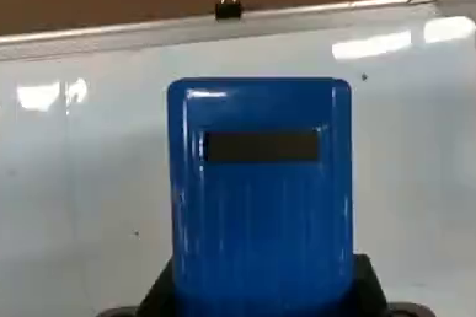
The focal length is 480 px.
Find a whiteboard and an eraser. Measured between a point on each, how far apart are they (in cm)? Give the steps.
Whiteboard: at (28, 177), depth: about 29.1 cm
Eraser: at (262, 189), depth: about 12.5 cm
Gap across the image: about 15.8 cm
Depth gap = 29.1 - 12.5 = 16.6 cm
Distance = sqrt(gap across the image^2 + depth gap^2) = sqrt(15.8^2 + 16.6^2) = 22.9 cm
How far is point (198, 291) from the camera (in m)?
0.125
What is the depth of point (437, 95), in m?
0.308
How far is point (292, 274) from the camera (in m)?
0.126
